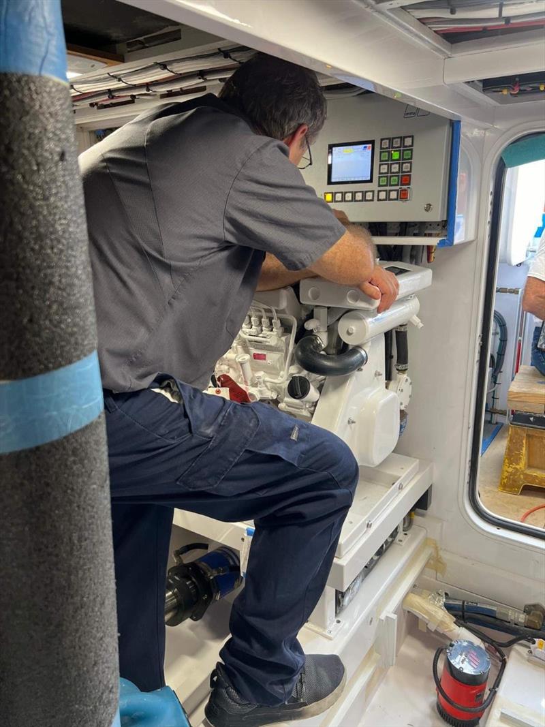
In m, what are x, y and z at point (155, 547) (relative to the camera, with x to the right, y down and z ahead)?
(-0.39, 0.61, 1.90)

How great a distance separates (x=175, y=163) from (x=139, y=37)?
91cm

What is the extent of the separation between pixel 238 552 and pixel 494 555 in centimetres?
143

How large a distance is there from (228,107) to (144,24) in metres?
0.56

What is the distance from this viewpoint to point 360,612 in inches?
98.4

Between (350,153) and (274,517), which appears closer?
(274,517)

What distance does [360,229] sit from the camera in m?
1.95

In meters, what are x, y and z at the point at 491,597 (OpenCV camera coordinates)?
(1.20, 1.28, 3.12)

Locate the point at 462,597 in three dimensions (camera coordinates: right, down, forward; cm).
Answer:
(107, 131, 320)

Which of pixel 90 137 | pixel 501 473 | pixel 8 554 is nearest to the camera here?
pixel 8 554

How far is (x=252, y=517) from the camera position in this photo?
172 centimetres

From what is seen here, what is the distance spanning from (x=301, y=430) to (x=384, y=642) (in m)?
1.61

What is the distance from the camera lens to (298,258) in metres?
1.50

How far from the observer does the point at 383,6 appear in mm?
1350

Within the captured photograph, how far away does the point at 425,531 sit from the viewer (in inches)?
129

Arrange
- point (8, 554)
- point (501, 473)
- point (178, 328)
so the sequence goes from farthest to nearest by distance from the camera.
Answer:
1. point (501, 473)
2. point (178, 328)
3. point (8, 554)

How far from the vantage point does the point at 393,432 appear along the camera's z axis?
2.70 meters

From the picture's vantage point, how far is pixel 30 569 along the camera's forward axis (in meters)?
0.44

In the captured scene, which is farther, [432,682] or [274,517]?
[432,682]

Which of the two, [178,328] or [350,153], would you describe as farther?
[350,153]

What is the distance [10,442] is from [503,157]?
9.53 ft

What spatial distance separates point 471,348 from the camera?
301 cm

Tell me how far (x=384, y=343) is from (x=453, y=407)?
65 centimetres
